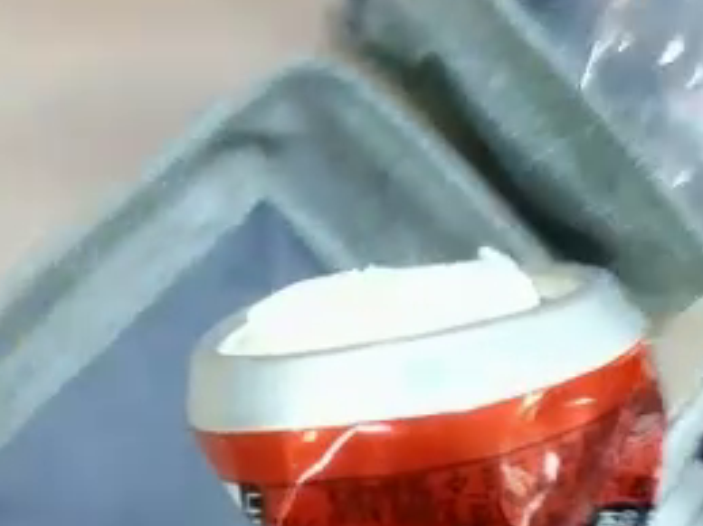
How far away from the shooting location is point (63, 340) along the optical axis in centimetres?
39.7

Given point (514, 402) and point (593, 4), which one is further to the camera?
point (593, 4)

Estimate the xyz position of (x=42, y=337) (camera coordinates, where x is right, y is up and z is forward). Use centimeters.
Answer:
(-12.7, -2.9, 39.2)

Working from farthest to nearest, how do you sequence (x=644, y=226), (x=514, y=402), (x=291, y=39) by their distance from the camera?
(x=291, y=39) → (x=644, y=226) → (x=514, y=402)

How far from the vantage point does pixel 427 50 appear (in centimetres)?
44.0

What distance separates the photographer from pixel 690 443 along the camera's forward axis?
65.7cm

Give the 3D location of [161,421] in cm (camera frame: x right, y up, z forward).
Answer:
(-8.0, -6.6, 40.7)

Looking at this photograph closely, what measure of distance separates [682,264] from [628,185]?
0.148 ft

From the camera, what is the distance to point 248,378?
0.102 m

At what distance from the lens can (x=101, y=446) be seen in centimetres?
39.6

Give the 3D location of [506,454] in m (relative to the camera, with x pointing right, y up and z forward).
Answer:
(0.016, -0.019, 0.097)

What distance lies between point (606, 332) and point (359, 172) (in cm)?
33.2

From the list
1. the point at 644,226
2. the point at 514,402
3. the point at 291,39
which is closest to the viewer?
the point at 514,402

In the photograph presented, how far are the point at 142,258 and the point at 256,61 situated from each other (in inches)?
4.75

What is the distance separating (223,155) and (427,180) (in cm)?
9.1

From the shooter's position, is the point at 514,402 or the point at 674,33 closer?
the point at 514,402

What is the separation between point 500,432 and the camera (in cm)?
9.7

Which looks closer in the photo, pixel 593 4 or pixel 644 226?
pixel 644 226

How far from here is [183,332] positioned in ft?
1.379

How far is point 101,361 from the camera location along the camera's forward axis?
0.405 metres

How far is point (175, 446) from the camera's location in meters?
0.406
